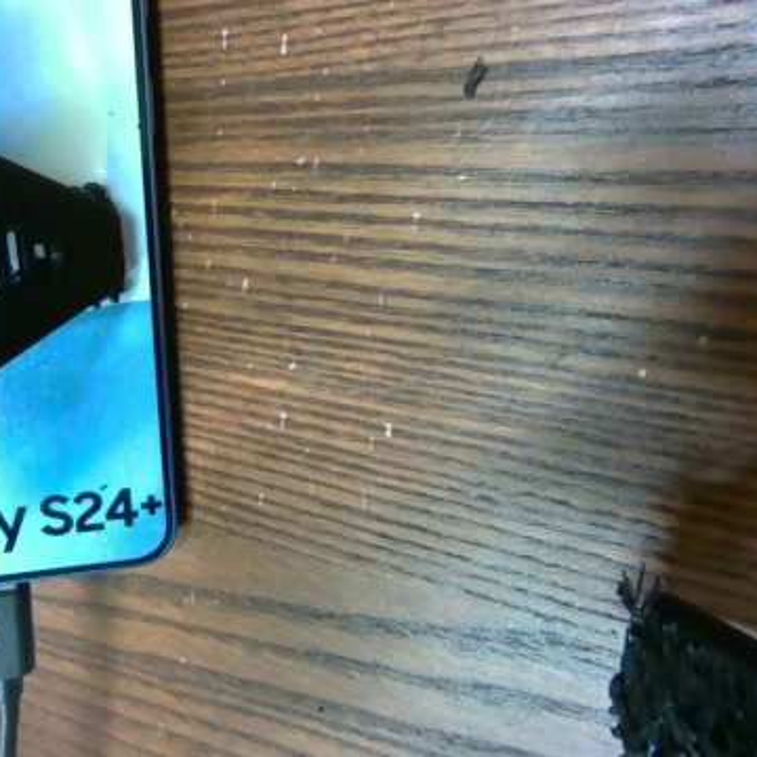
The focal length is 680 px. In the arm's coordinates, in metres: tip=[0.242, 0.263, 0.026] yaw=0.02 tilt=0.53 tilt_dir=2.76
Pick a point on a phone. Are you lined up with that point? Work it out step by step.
Phone: pixel (26, 493)
Going straight down, the gripper lands at: (398, 523)
Offset right in the picture ≈ -0.076 m
Offset up in the picture ≈ -0.001 m
Picture right, in the arm's axes = (cos(yaw), sin(yaw)) = (cos(0.02), sin(0.02)) = (1.000, 0.020)
Picture up, in the arm's axes = (-sin(yaw), cos(yaw)) = (-0.020, 1.000)
Move = offset right · picture right + offset up · picture up = -0.076 · (1.000, 0.020) + (-0.001) · (-0.020, 1.000) = (-0.076, -0.003) m
Goal = tip + move = (0.242, 0.263) + (-0.076, -0.003) = (0.166, 0.260) m
Distance to move = √((-0.076)² + (-0.003)²) = 0.076 m
Lined up (within 0.02 m)? 0.076 ≥ 0.02, so no
